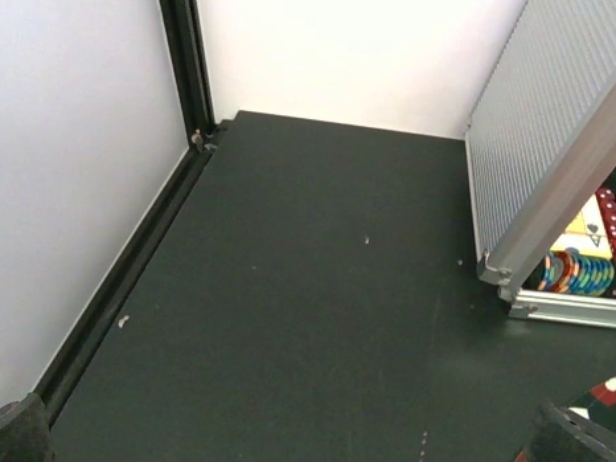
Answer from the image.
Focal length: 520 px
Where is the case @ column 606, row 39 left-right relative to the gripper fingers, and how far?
17.4 cm to the right, approximately.
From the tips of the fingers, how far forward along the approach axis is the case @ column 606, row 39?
About 24.0 cm.
